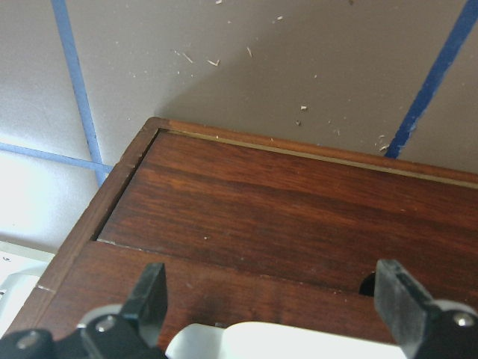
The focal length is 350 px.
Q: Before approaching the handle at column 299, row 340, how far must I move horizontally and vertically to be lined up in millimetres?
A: 13 mm right; 34 mm down
